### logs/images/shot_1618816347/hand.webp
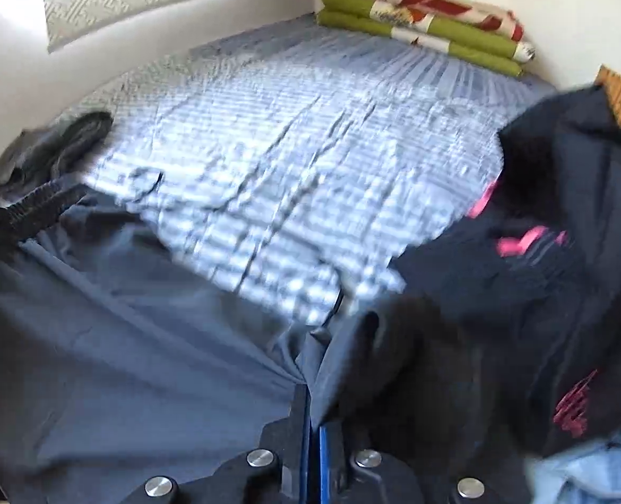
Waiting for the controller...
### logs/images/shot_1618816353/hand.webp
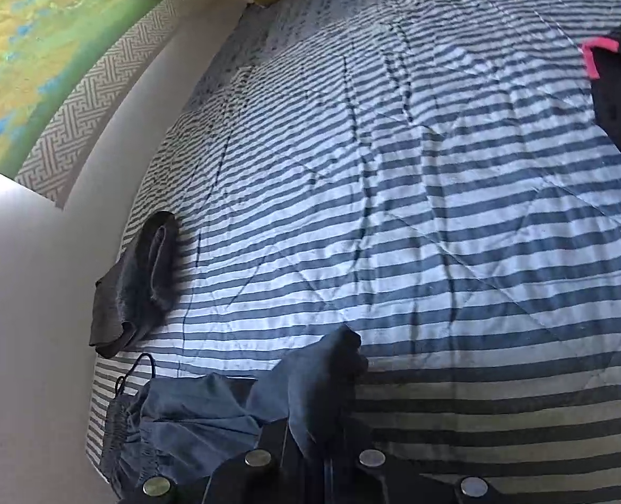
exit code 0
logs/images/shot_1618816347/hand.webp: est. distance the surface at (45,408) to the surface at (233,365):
15.3 cm.
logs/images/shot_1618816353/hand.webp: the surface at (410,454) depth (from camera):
19.8 cm.
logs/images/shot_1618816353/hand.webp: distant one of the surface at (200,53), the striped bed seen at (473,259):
The surface at (200,53).
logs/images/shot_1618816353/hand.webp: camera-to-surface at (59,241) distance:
65.7 cm.
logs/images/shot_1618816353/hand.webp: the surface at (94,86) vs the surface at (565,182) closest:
The surface at (565,182).
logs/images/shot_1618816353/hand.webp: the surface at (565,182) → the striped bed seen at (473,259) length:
11.1 cm.
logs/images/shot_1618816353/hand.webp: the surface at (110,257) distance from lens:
77.5 cm.
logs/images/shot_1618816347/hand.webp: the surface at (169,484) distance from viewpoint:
5.6 cm.
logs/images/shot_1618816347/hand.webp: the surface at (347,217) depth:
35.4 cm.
